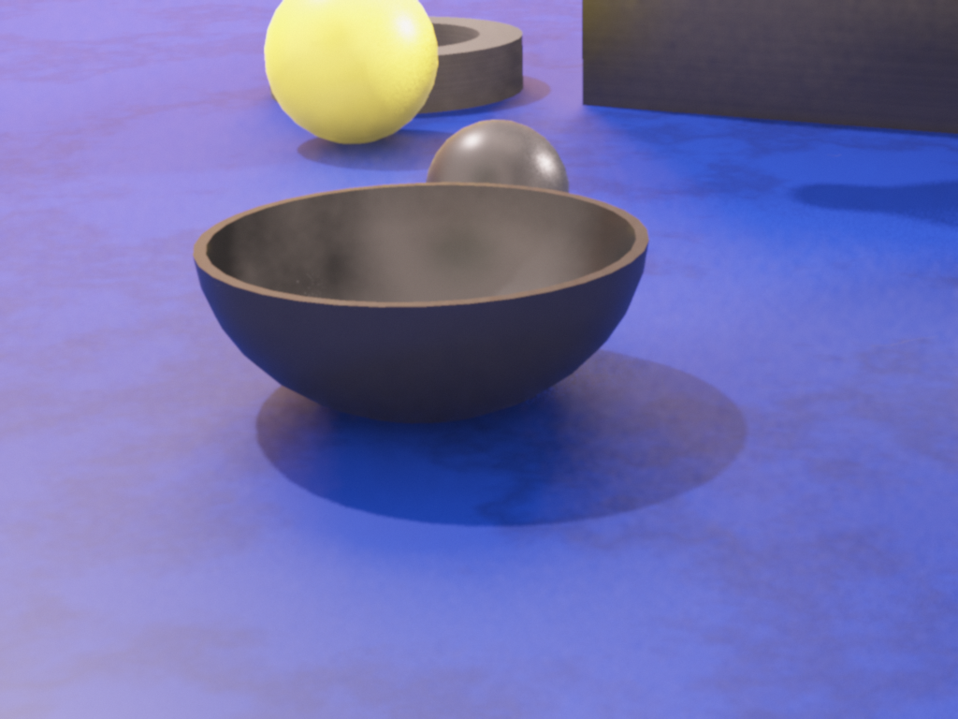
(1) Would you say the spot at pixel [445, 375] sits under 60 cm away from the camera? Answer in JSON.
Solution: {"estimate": true}
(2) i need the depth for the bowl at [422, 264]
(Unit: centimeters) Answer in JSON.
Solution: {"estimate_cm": 45.5}
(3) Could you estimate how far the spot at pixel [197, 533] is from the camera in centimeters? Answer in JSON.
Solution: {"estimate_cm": 34.6}
